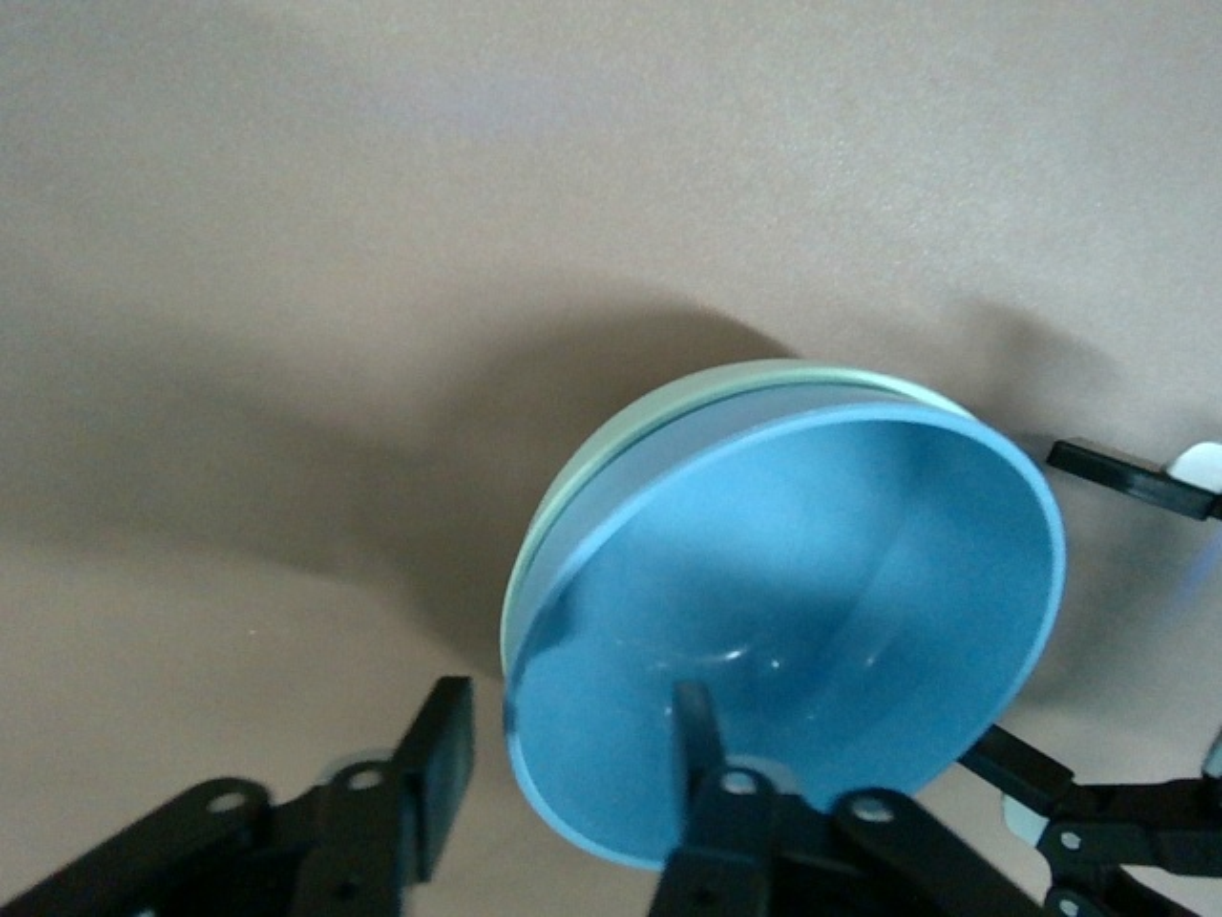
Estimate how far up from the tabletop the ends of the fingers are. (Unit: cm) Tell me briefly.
The drop is 7.3 centimeters.
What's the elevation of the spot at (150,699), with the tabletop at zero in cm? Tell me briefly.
It's 0.0 centimeters up.
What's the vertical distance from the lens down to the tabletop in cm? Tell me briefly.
It's 19.6 centimeters up.
